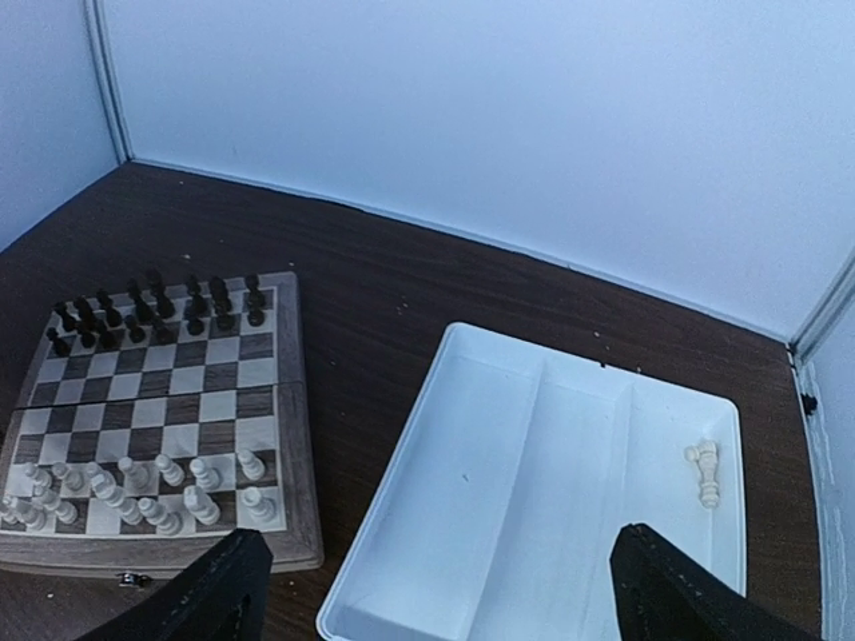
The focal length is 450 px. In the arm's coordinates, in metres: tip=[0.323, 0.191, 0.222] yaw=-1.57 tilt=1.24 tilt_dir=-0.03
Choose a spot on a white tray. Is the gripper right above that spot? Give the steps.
White tray: pixel (532, 450)
Spot straight below the gripper: below the picture
Offset right in the picture ~ 0.088 m
Offset up in the picture ~ 0.150 m
Picture right, in the arm's axes = (cos(yaw), sin(yaw)) = (cos(-1.57), sin(-1.57)) = (0.001, -1.000)
Picture up, in the arm's axes = (-sin(yaw), cos(yaw)) = (1.000, 0.001)
Move = offset right * picture right + offset up * picture up = 0.088 * (0.001, -1.000) + 0.150 * (1.000, 0.001) = (0.150, -0.088) m
Goal = tip + move = (0.323, 0.191) + (0.150, -0.088) = (0.473, 0.103) m
Length of the move = sqrt(0.150**2 + (-0.088)**2) = 0.174 m
Lined up (within 0.02 m)? 0.174 >= 0.02, so no
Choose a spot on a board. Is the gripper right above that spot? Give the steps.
Board: pixel (209, 394)
Spot straight below the gripper: below the picture
Offset right in the picture ~ -0.173 m
Offset up in the picture ~ 0.170 m
Picture right, in the arm's axes = (cos(yaw), sin(yaw)) = (cos(-1.57), sin(-1.57)) = (0.001, -1.000)
Picture up, in the arm's axes = (-sin(yaw), cos(yaw)) = (1.000, 0.001)
Move = offset right * picture right + offset up * picture up = -0.173 * (0.001, -1.000) + 0.170 * (1.000, 0.001) = (0.170, 0.173) m
Goal = tip + move = (0.323, 0.191) + (0.170, 0.173) = (0.493, 0.364) m
Length of the move = sqrt(0.170**2 + 0.173**2) = 0.243 m
Lined up (within 0.02 m)? 0.243 >= 0.02, so no
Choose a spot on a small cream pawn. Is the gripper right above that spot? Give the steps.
Small cream pawn: pixel (167, 521)
Spot straight below the gripper: below the picture
Offset right in the picture ~ -0.174 m
Offset up in the picture ~ 0.059 m
Picture right, in the arm's axes = (cos(yaw), sin(yaw)) = (cos(-1.57), sin(-1.57)) = (0.001, -1.000)
Picture up, in the arm's axes = (-sin(yaw), cos(yaw)) = (1.000, 0.001)
Move = offset right * picture right + offset up * picture up = -0.174 * (0.001, -1.000) + 0.059 * (1.000, 0.001) = (0.059, 0.174) m
Goal = tip + move = (0.323, 0.191) + (0.059, 0.174) = (0.382, 0.365) m
Length of the move = sqrt(0.059**2 + 0.174**2) = 0.184 m
Lined up (within 0.02 m)? 0.184 >= 0.02, so no
